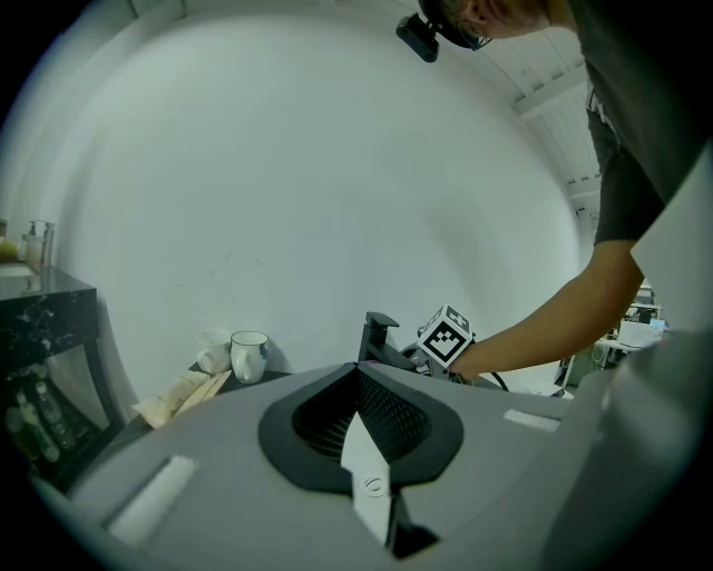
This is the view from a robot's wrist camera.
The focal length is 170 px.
As the crow flies, the surface at <329, 161> to the surface at <215, 301> is forty-four centimetres.
The distance separating the surface at <505, 297> and the surface at <360, 220> is roughly sixty-seven centimetres.
From the lens, the surface at <215, 301> is about thirty-two centimetres away.
The camera sees the surface at <495, 247> at a depth of fifty-three centimetres.
The direct distance between the surface at <495, 247> and the surface at <475, 202> works out to nineteen centimetres.
In camera coordinates, the surface at <210, 253> has a depth of thirty-one centimetres.
From the look of it, the surface at <505, 297> is fifty-seven centimetres from the camera.
